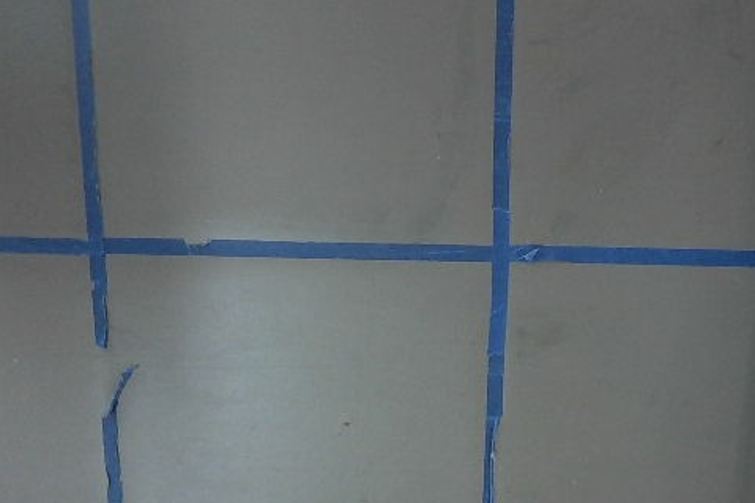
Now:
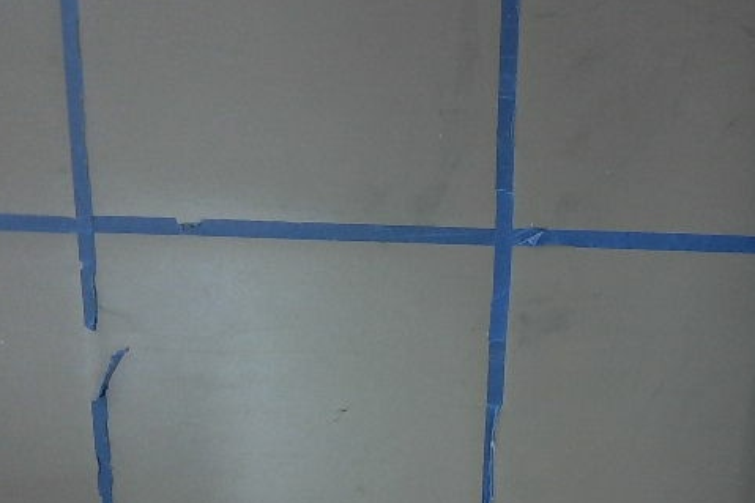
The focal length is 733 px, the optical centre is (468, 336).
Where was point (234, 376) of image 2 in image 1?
[240, 391]
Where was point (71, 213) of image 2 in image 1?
[83, 236]
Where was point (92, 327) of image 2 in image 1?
[102, 345]
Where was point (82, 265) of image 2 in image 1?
[94, 286]
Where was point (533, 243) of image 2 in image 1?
[530, 259]
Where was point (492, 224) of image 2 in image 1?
[490, 241]
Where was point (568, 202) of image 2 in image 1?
[562, 220]
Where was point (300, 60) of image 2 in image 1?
[303, 87]
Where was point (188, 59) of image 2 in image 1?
[196, 86]
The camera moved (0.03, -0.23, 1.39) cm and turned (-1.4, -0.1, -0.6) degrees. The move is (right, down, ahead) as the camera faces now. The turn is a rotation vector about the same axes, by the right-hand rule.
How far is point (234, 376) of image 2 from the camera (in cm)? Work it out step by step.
Same point in image 1: (240, 391)
Lens distortion: small
Without the rotation = (240, 391) rotated by (1.4, 0.1, 0.6) degrees = (241, 371)
Parallax in x = 241 - 234 = 7 px, too small to triangulate
Estimated depth: about 45.0 cm
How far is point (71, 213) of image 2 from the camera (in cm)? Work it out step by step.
Same point in image 1: (83, 236)
Lens distortion: small
Without the rotation = (83, 236) rotated by (1.4, 0.1, 0.6) degrees = (84, 214)
Parallax in x = 84 - 71 = 13 px
Pixels from centre = 84 - 468 = -384 px
Depth = (focal length * move right - pixels from centre * move ahead) / parallax = (733 * 0.03 - (-384) * 1.39) / 13 = (21.99 - (-533.76)) / 13 = 555.75 / 13 = 42.8 cm
